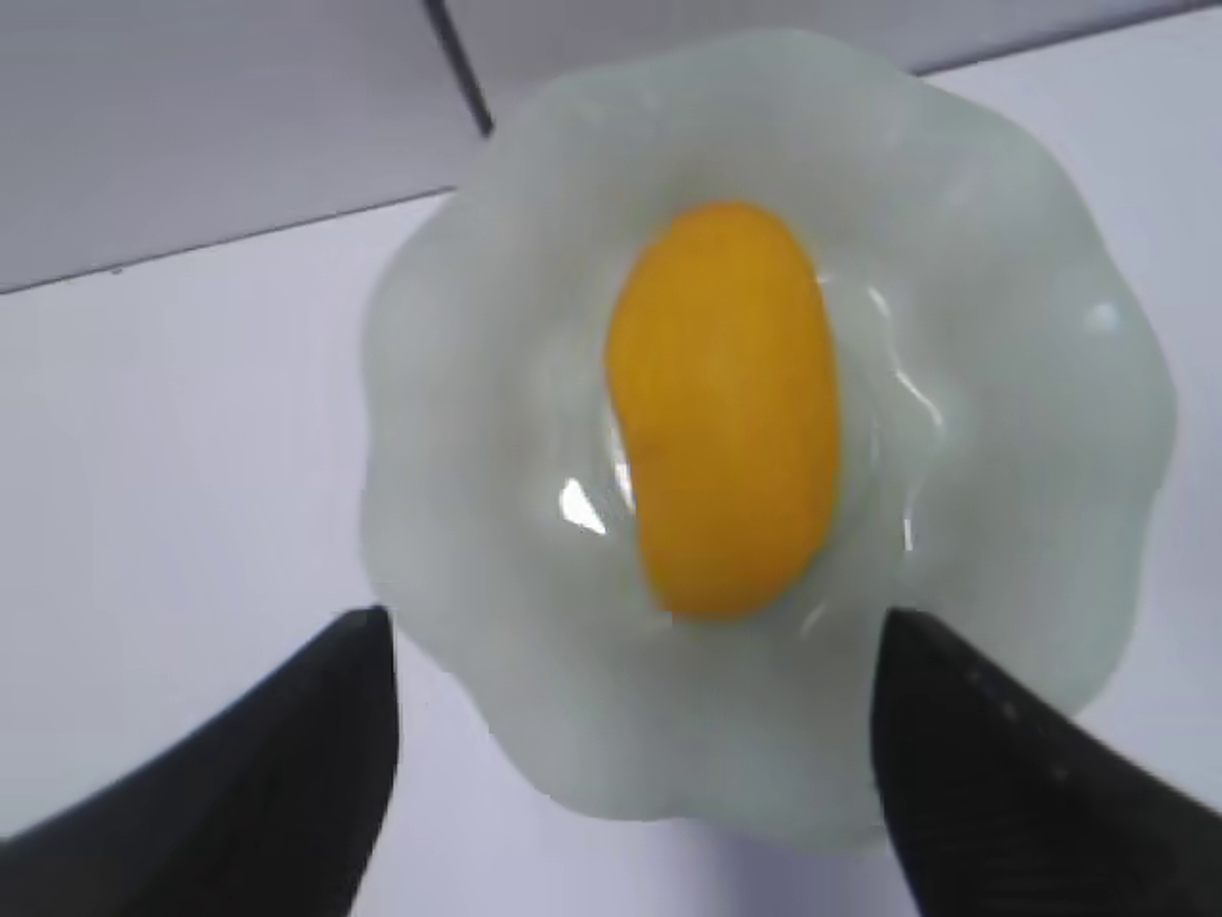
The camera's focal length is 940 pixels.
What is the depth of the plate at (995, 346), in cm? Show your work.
True size ≈ 20.9 cm
Opposite edges: (424, 646), (1092, 218)
Size in pixels = √((1092 − 424)² + (646 − 218)²) = 793 px
Depth = focal length × true size ÷ size in pixels = 940 × 20.9 ÷ 793 = 24.8 cm
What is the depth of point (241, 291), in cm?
31.2
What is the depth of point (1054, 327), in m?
0.253
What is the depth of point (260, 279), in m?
0.312
